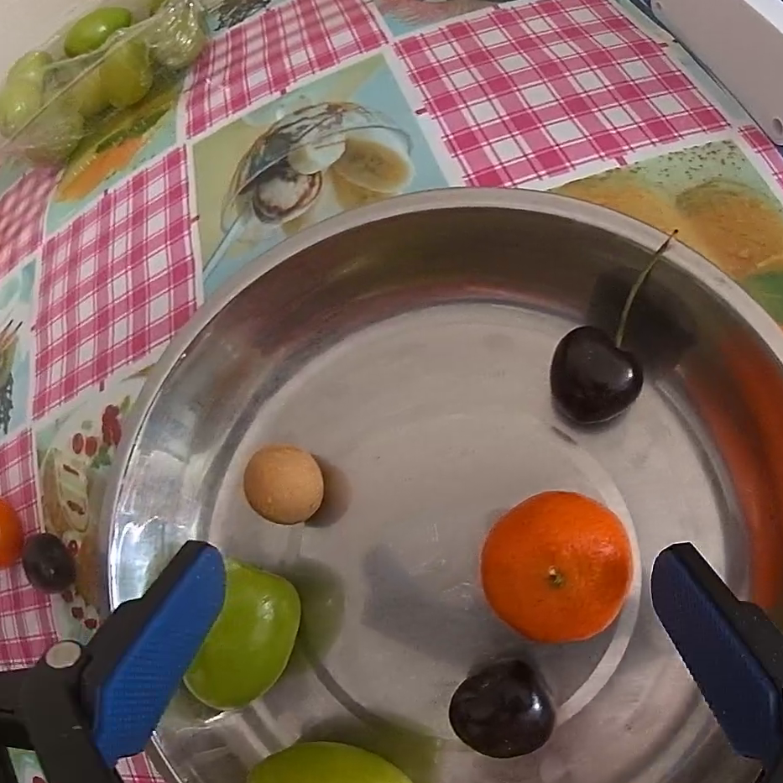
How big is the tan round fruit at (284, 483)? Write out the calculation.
Physical size ≈ 2.6 cm
Edges: (284, 444), (284, 525)
Apparent size = 525 - 444 = 81 px
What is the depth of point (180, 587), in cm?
8.6
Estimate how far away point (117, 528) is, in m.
0.149
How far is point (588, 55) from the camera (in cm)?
20.0
